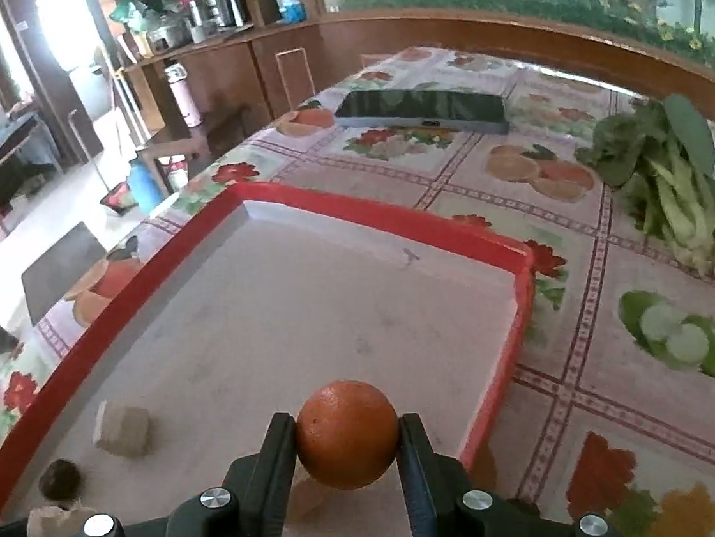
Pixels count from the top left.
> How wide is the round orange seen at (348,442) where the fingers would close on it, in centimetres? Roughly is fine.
approximately 3 cm
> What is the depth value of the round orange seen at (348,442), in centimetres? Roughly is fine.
approximately 10 cm
